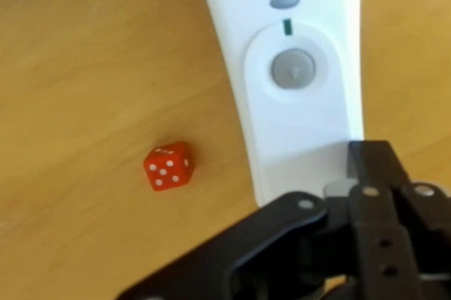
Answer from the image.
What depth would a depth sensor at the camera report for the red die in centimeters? 19.7
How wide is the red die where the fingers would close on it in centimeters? 2.0
